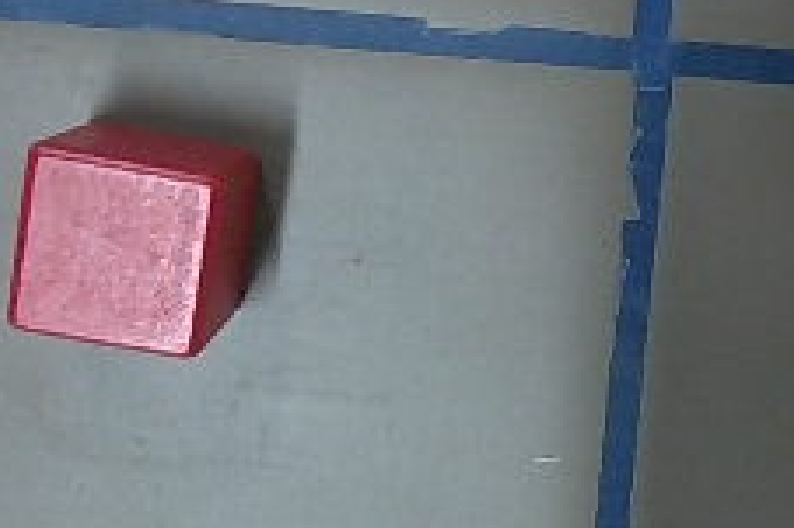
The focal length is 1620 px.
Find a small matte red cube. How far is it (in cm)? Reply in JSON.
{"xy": [134, 246], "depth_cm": 40.6}
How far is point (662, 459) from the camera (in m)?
0.467
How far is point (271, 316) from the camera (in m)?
0.461
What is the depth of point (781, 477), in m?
0.467
